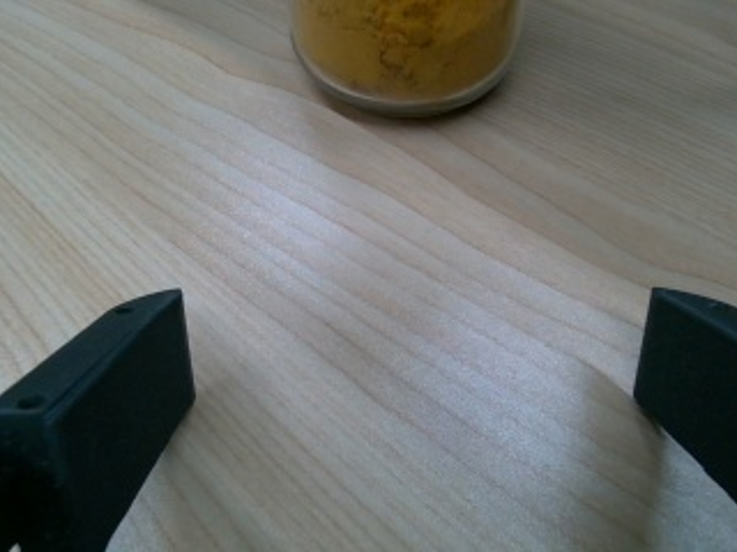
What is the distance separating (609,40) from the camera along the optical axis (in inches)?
9.10

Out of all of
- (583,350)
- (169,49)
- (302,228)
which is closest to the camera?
(583,350)

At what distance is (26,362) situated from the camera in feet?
0.459

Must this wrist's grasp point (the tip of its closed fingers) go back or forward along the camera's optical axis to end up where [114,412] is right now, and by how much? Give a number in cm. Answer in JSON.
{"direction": "back", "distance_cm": 4.0}

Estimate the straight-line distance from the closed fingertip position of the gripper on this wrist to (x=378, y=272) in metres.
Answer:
0.046

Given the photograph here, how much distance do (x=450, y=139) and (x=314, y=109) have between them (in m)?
0.056

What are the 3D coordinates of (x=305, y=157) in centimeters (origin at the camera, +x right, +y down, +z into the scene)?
(-2.3, -4.4, 18.5)

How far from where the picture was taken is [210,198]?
0.568 feet

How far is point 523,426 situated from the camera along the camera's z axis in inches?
5.15

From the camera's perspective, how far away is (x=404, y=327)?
147mm

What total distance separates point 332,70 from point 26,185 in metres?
0.118

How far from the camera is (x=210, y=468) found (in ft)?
0.407

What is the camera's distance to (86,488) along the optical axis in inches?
2.59

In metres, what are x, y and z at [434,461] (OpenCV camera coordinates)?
(0.016, 0.047, 0.126)

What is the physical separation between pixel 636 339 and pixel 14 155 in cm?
22.2

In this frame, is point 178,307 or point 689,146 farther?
point 689,146

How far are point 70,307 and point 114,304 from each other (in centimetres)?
1.3

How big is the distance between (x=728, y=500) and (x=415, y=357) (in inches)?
3.28

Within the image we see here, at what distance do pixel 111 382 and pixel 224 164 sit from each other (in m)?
0.126

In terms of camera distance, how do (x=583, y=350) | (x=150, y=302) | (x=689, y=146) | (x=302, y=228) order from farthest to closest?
(x=689, y=146) > (x=302, y=228) > (x=583, y=350) > (x=150, y=302)

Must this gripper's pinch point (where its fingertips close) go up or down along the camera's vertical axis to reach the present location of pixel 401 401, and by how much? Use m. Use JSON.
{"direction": "down", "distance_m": 0.027}

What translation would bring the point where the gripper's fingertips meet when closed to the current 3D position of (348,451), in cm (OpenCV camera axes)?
(-1.4, 3.8, 1.4)

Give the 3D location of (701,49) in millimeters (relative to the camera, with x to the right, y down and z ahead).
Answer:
(153, -104, 228)

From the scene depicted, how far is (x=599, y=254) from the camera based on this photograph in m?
0.162

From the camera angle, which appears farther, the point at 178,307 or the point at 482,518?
the point at 482,518

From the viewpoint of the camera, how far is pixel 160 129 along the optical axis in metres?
0.192

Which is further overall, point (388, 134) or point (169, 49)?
point (169, 49)
